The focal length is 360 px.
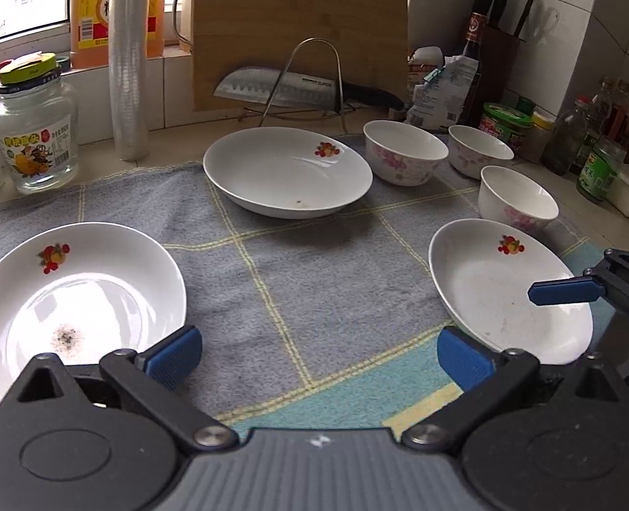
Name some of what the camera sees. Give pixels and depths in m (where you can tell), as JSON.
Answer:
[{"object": "yellow-green lid", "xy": [29, 68]}, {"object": "upright bamboo cutting board", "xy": [300, 13], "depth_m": 0.409}, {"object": "steel cleaver", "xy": [253, 84], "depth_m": 0.415}]

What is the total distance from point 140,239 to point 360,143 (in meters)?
0.358

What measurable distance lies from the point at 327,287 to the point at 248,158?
0.198 metres

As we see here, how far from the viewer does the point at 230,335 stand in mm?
245

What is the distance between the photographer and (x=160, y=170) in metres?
0.381

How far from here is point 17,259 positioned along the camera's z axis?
8.63 inches

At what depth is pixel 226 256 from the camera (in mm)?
303

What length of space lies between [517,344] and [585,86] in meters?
0.642

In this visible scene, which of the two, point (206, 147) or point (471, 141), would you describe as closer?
point (206, 147)

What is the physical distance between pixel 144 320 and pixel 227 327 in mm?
61

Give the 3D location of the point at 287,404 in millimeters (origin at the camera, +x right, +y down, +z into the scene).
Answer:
(-17, 94, 216)

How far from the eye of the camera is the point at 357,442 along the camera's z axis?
5.7cm

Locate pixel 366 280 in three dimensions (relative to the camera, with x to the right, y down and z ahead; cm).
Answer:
(4.5, 2.1, 30.8)

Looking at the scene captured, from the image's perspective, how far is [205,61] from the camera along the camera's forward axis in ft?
1.238

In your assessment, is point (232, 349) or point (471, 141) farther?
point (471, 141)

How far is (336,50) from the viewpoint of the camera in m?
0.458

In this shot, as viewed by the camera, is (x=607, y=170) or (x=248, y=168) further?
(x=607, y=170)

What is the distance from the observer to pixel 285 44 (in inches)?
16.44
